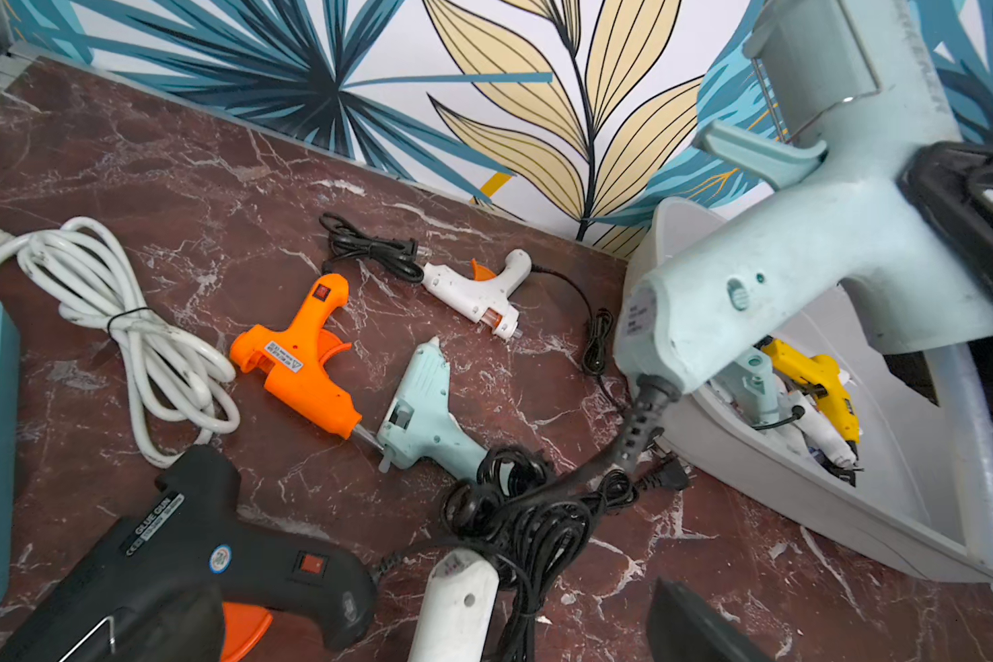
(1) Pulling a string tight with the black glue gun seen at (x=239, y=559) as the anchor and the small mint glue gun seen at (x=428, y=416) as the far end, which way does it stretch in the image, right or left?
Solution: Right
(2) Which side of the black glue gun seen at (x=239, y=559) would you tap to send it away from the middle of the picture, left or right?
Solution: Right
